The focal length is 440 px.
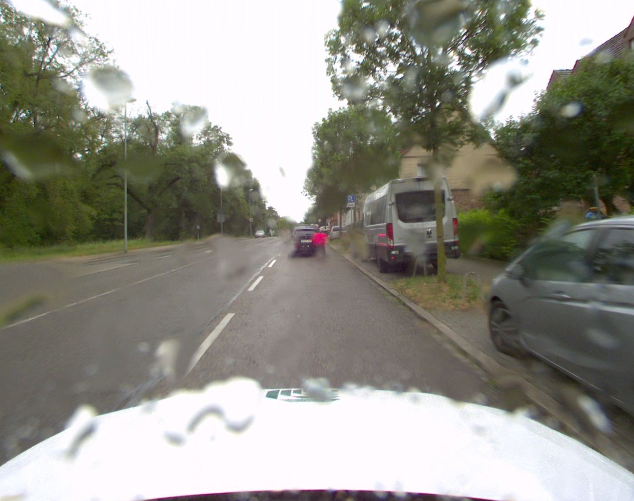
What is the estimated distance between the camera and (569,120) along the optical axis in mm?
11226

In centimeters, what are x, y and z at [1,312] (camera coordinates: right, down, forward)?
(-591, 113, 803)

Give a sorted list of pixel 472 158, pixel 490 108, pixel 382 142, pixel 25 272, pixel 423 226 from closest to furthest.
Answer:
pixel 490 108, pixel 423 226, pixel 25 272, pixel 382 142, pixel 472 158

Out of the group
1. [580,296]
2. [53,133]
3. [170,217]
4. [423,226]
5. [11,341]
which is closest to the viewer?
[580,296]

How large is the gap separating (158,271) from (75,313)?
785 cm

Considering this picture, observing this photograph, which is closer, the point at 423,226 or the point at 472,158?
the point at 423,226

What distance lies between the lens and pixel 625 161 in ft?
38.8

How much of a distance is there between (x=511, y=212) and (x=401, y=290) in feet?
18.1

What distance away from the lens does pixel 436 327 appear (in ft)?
21.9

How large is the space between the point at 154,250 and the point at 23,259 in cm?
1267

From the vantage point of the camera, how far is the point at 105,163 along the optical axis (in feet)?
196

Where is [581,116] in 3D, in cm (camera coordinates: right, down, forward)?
(649, -328, 1106)

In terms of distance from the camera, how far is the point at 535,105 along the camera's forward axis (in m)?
12.1

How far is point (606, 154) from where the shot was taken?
12.0 m

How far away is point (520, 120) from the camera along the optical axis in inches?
491

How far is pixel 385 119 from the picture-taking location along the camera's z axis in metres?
11.1

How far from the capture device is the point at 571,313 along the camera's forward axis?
372 cm

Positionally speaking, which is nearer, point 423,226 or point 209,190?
point 423,226

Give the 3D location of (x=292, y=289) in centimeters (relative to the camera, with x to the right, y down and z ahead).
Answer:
(-63, 90, 1044)

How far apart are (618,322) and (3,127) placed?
2809cm

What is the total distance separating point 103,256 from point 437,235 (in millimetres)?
21273

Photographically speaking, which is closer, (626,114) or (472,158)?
(626,114)

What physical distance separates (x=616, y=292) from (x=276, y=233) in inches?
712
